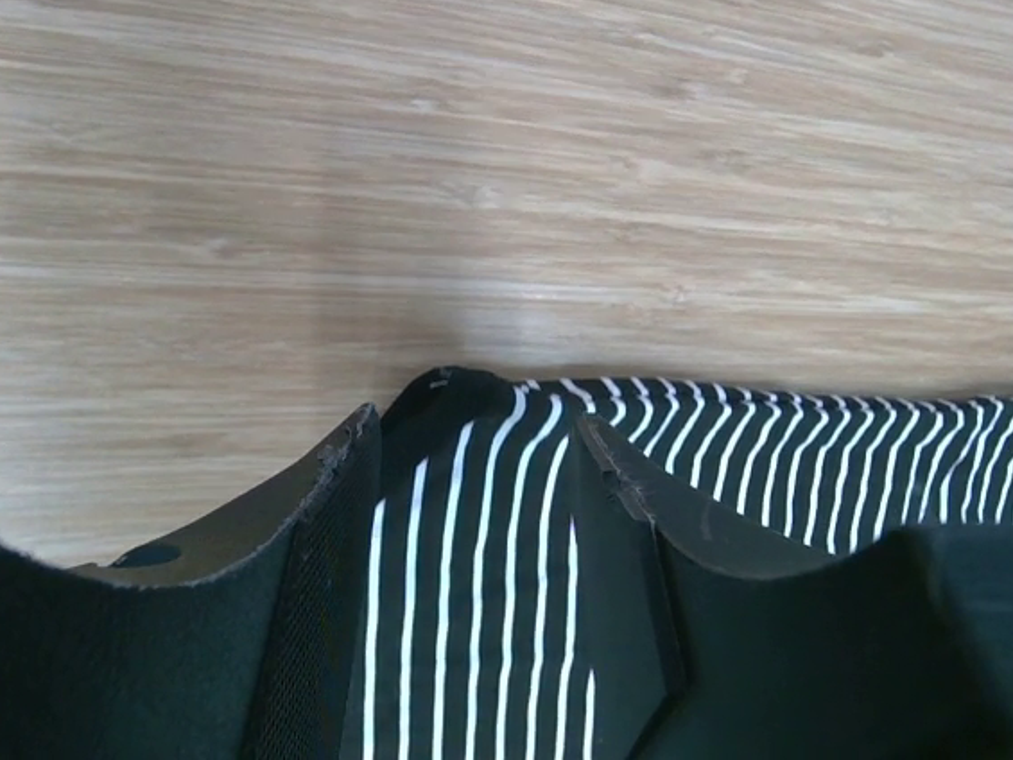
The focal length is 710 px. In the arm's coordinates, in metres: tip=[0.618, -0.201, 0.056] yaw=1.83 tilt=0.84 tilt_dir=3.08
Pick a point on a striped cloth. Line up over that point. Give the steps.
Striped cloth: pixel (470, 669)
Where the gripper would land: (442, 397)
Offset right in the image: about 0.010 m
Offset up in the image: about -0.077 m
Image right, in the arm's axes = (cos(yaw), sin(yaw)) = (cos(1.83), sin(1.83)) = (-0.256, 0.967)
Image up, in the arm's axes = (-sin(yaw), cos(yaw)) = (-0.967, -0.256)
Move = offset right * image right + offset up * image up = 0.010 * (-0.256, 0.967) + (-0.077) * (-0.967, -0.256) = (0.072, 0.029) m
Target = tip + move = (0.618, -0.201) + (0.072, 0.029) = (0.690, -0.172) m
Length of the move = sqrt(0.072^2 + 0.029^2) = 0.078 m
Lined up to begin with (within 0.02 m)? 0.078 >= 0.02, so no
